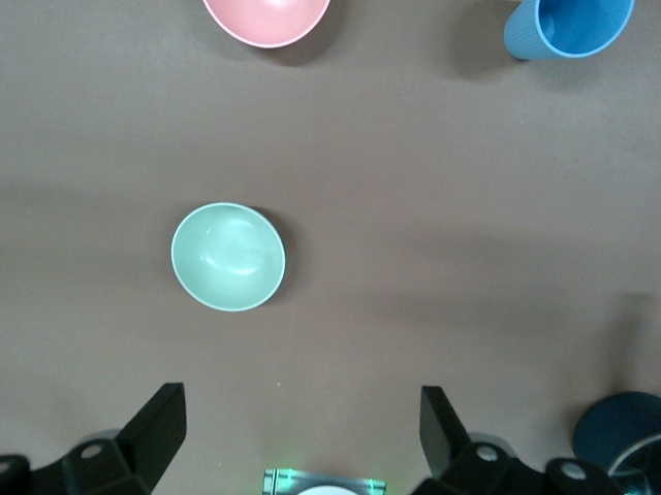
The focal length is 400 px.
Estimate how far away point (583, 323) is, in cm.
54.3
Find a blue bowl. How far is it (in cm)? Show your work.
Pixel: (228, 252)
Endpoints: (171, 257), (284, 257)
Apparent size = 284 - 171 = 113 px
Physical size: about 13.4 cm
Depth = focal length * physical size / apparent size = 400 * 13.4 / 113 = 47.4 cm
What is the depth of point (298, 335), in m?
0.558
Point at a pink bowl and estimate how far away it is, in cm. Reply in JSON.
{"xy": [262, 23], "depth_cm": 42.5}
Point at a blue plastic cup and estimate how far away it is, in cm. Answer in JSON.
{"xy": [556, 21], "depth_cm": 42.9}
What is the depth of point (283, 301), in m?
0.543
